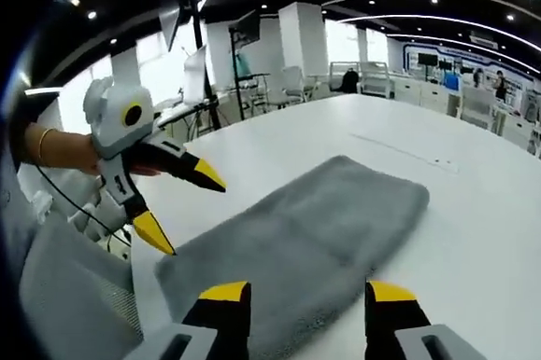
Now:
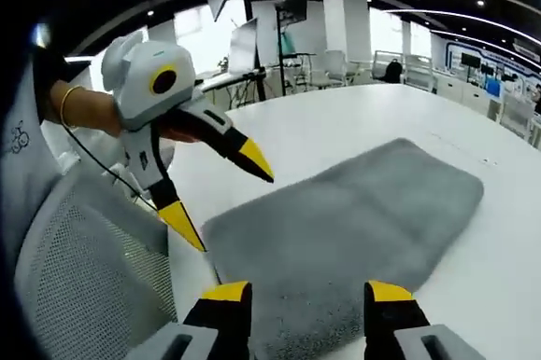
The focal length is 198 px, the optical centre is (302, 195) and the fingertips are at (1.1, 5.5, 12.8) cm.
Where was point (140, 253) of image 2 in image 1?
[111, 290]
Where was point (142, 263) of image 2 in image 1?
[113, 298]
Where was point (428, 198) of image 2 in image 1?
[363, 215]
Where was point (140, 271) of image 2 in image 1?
[112, 305]
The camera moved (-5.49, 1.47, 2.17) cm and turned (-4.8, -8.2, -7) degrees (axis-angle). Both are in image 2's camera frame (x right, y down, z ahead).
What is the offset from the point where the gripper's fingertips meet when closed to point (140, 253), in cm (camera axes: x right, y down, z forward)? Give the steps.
In image 1: (111, 290)
Lens distortion: too large to triangulate
Estimated depth ~ 18.5 cm
Right of the camera ~ -21.2 cm
Down from the camera ~ 7.6 cm
Offset = (right, down, depth) - fingertips = (-21.2, 7.6, 18.5) - (1.1, 5.5, 12.8) = (-22.3, 2.1, 5.7) cm
Would the fingertips close on that exact spot? no
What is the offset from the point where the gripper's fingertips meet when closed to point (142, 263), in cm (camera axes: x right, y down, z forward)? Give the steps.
In image 1: (113, 298)
Lens distortion: too large to triangulate
Estimated depth ~ 17.8 cm
Right of the camera ~ -20.3 cm
Down from the camera ~ 8.7 cm
Offset = (right, down, depth) - fingertips = (-20.3, 8.7, 17.8) - (1.1, 5.5, 12.8) = (-21.4, 3.2, 5.0) cm
Would the fingertips close on that exact spot? no
